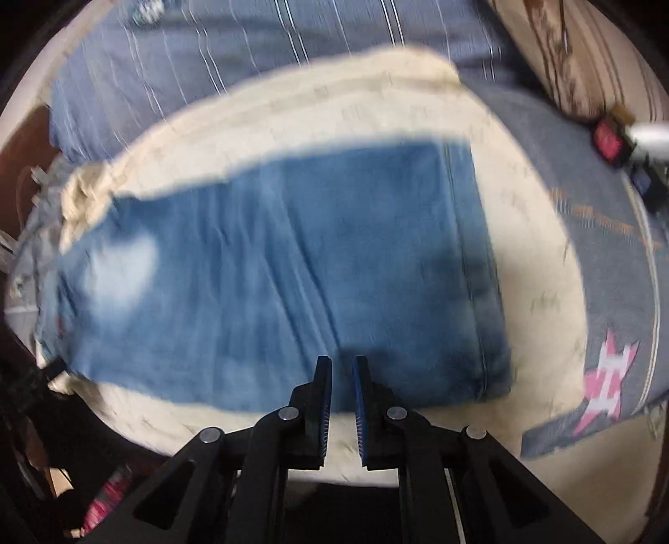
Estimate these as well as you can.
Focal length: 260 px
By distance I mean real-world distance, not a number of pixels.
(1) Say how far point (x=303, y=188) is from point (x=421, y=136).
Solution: roughly 4.7 inches
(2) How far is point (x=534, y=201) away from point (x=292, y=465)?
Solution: roughly 8.9 inches
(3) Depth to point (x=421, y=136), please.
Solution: roughly 7.1 inches
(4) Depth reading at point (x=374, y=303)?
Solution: roughly 5.6 inches
